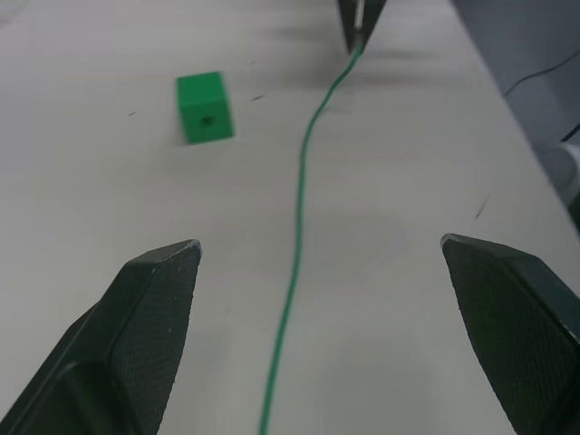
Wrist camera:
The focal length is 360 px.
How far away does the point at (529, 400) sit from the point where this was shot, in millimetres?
65 mm.
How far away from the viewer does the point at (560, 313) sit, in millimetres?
60 mm.
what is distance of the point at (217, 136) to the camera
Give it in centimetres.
21.6 cm.
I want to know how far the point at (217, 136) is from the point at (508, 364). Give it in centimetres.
18.7 cm.
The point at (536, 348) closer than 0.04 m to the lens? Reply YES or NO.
NO.
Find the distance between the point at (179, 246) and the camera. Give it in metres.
0.093 m.
